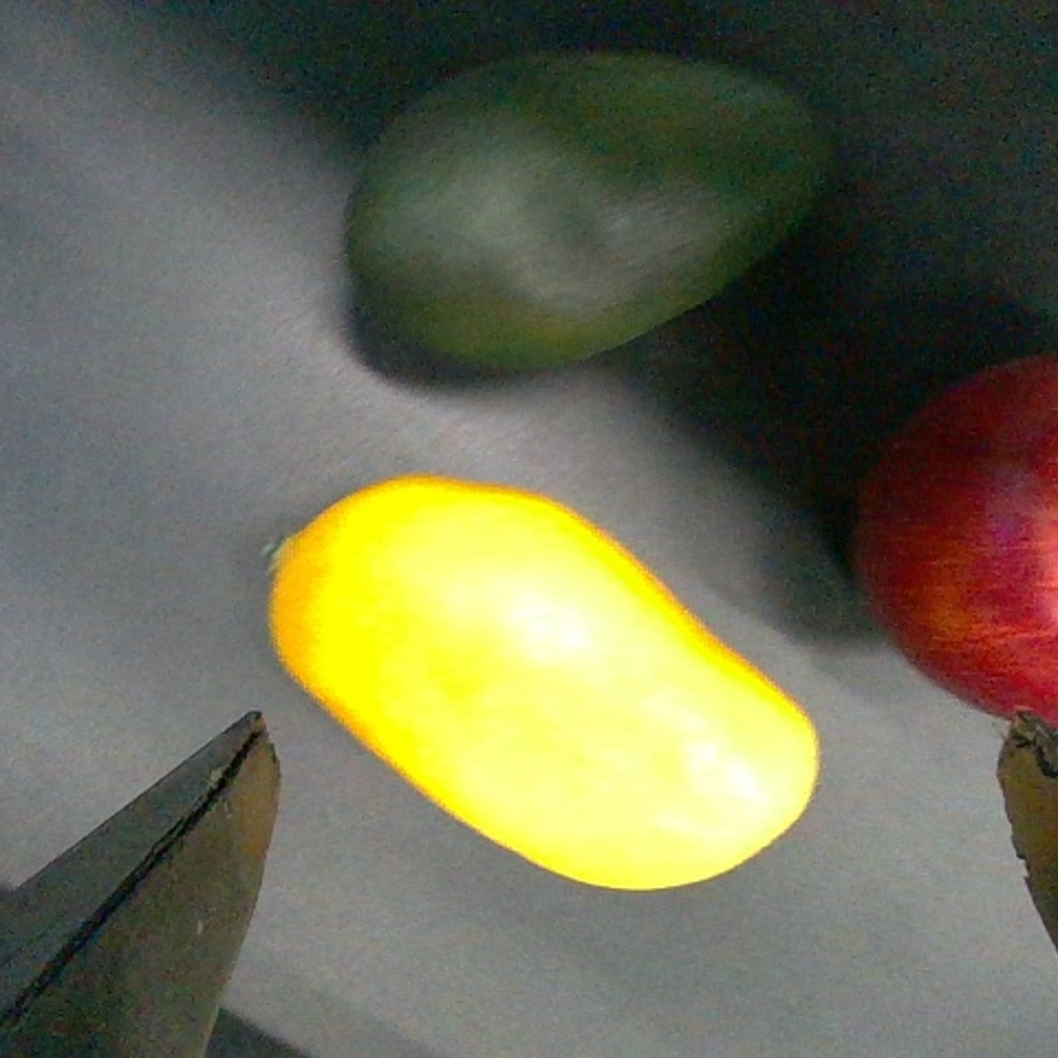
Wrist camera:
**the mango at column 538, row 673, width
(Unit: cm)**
I'd put it at 6.3 centimetres.

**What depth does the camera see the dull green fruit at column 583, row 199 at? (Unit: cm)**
The depth is 14.9 centimetres.

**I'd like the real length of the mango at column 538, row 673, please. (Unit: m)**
0.110 metres or so.

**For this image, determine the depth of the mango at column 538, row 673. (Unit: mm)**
Around 160 millimetres.

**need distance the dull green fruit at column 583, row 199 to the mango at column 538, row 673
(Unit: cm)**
They're about 8.3 centimetres apart.

